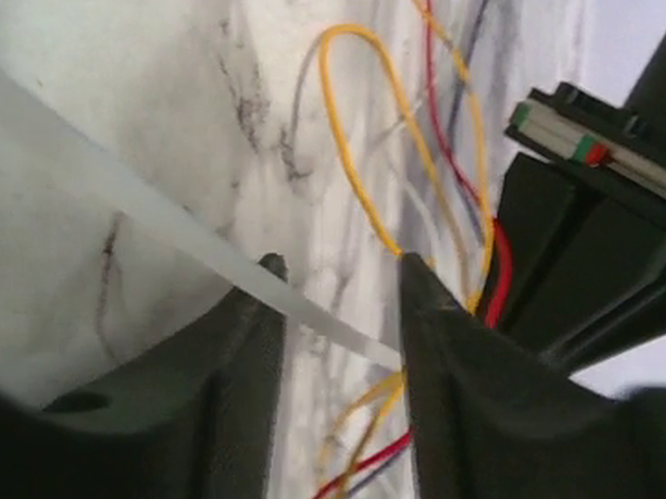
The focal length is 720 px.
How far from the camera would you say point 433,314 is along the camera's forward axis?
0.109 m

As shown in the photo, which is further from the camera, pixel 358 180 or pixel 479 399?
pixel 358 180

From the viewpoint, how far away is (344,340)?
0.203 metres

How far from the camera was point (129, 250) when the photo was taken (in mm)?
128

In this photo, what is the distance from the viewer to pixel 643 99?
20.4 centimetres

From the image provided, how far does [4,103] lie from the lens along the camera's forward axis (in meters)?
0.100

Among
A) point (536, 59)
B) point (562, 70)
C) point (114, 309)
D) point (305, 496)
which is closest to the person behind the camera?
point (114, 309)

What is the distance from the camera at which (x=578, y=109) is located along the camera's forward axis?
0.195m

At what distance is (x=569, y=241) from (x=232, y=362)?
5.15 inches

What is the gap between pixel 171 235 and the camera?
0.138m

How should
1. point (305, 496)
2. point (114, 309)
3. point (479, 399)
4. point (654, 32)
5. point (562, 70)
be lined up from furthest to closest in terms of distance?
point (654, 32) > point (562, 70) > point (305, 496) > point (114, 309) > point (479, 399)

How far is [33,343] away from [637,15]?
622mm

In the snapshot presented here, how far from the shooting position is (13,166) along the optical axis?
0.104 meters

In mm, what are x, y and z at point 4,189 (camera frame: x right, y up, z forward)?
(-47, 9, 103)

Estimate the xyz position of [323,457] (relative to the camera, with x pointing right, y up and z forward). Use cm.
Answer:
(-0.2, -5.9, 21.3)

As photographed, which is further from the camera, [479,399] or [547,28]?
[547,28]

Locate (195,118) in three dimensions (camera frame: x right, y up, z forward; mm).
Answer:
(-27, 25, 138)

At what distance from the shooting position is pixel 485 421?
67mm

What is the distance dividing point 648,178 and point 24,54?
147mm

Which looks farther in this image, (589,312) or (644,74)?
(644,74)

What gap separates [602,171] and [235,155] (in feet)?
0.316

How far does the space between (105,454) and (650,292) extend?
0.586 ft
